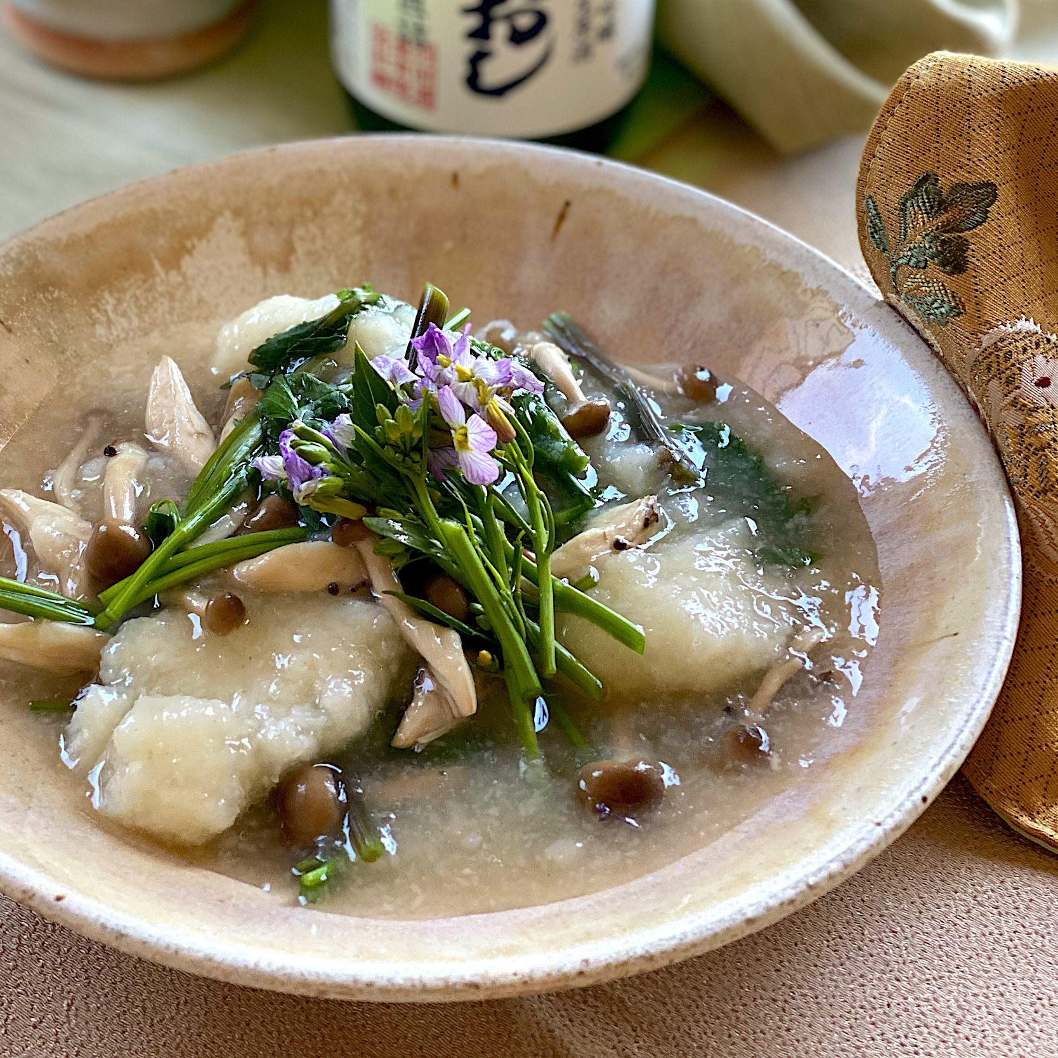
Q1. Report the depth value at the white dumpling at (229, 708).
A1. ~0.301m

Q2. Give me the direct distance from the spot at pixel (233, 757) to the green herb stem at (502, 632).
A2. ~0.052m

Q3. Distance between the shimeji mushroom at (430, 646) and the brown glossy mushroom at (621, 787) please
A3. ~0.043m

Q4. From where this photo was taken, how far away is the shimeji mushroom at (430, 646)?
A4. ~0.307m

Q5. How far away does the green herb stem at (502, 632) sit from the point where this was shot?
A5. ~0.304m

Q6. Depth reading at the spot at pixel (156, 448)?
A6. ~0.362m

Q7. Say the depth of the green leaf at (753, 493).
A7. ~0.360m

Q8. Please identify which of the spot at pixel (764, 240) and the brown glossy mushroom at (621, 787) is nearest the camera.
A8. the brown glossy mushroom at (621, 787)

